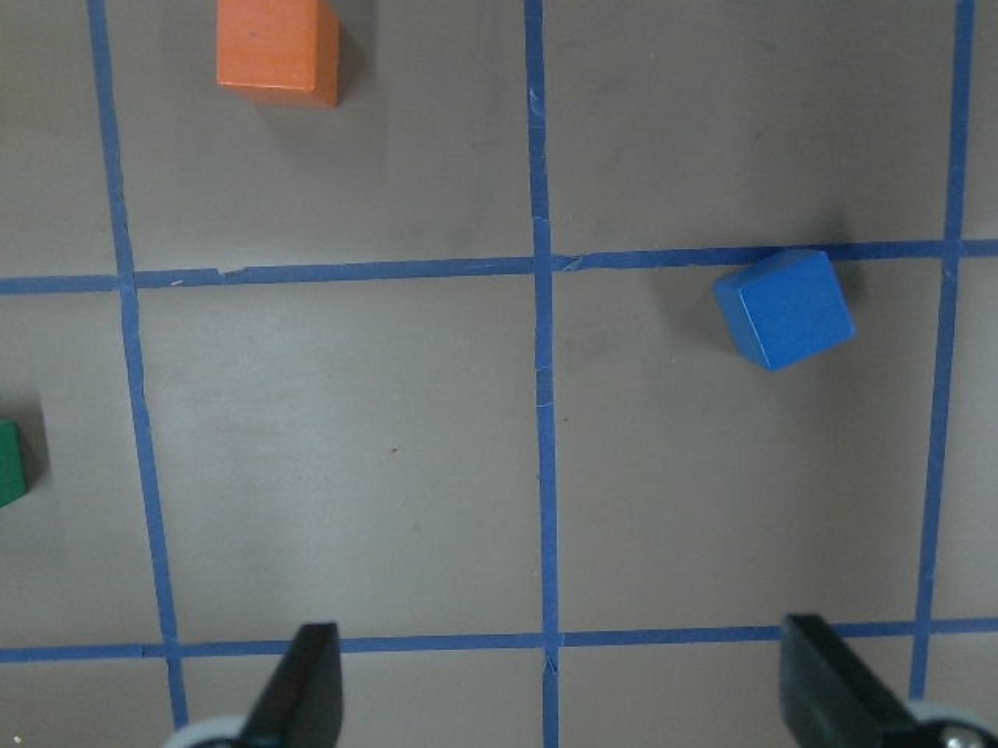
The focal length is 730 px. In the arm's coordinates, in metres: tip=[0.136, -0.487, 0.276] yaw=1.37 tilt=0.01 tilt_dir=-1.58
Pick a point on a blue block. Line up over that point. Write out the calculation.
Blue block: pixel (785, 310)
Going straight down, the gripper lands at: (528, 416)
Gap right in the picture ≈ 0.133 m
Gap up in the picture ≈ 0.063 m
Picture right, in the arm's axes = (cos(yaw), sin(yaw)) = (cos(1.37), sin(1.37)) = (0.199, 0.980)
Picture up, in the arm's axes = (-sin(yaw), cos(yaw)) = (-0.980, 0.199)
Move = gap right · picture right + gap up · picture up = 0.133 · (0.199, 0.980) + 0.063 · (-0.980, 0.199) = (-0.035, 0.143) m
Target = tip + move = (0.136, -0.487) + (-0.035, 0.143) = (0.101, -0.344) m
Distance to move = √((-0.035)² + 0.143²) = 0.147 m
Lined up before the move (within 0.02 m)? 0.147 ≥ 0.02, so no
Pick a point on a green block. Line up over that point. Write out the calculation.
Green block: pixel (11, 471)
Going straight down, the gripper lands at: (528, 416)
Gap right in the picture ≈ -0.311 m
Gap up in the picture ≈ -0.026 m
Picture right, in the arm's axes = (cos(yaw), sin(yaw)) = (cos(1.37), sin(1.37)) = (0.199, 0.980)
Picture up, in the arm's axes = (-sin(yaw), cos(yaw)) = (-0.980, 0.199)
Move = gap right · picture right + gap up · picture up = -0.311 · (0.199, 0.980) + (-0.026) · (-0.980, 0.199) = (-0.036, -0.310) m
Target = tip + move = (0.136, -0.487) + (-0.036, -0.310) = (0.100, -0.797) m
Distance to move = √((-0.036)² + (-0.310)²) = 0.312 m
Lined up before the move (within 0.02 m)? 0.312 ≥ 0.02, so no
